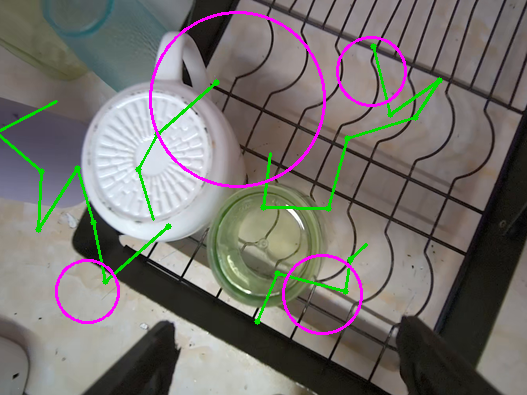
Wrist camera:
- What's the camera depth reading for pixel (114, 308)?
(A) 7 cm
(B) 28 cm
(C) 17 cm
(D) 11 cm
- B
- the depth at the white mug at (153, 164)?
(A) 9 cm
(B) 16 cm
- B
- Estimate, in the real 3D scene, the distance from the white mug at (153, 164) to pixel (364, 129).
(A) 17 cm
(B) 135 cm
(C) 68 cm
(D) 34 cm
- A
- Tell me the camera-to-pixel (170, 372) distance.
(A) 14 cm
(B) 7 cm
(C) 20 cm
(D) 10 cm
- D
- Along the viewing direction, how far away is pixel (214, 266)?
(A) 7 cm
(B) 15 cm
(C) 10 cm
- B
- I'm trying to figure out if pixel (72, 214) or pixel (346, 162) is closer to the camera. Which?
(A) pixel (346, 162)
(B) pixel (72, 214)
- A
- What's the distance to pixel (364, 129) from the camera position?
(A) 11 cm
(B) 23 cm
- B
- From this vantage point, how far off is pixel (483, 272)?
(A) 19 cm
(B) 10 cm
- A
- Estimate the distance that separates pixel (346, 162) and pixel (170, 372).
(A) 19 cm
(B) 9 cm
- A
